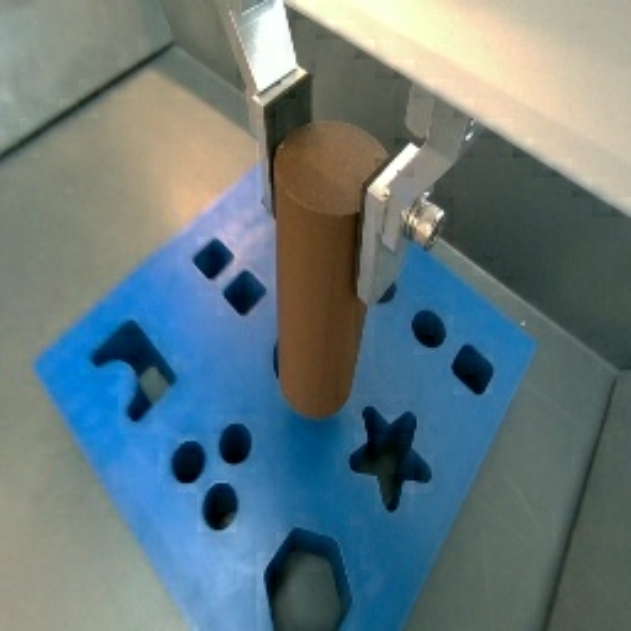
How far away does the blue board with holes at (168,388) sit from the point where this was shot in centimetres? Around 28.3 cm
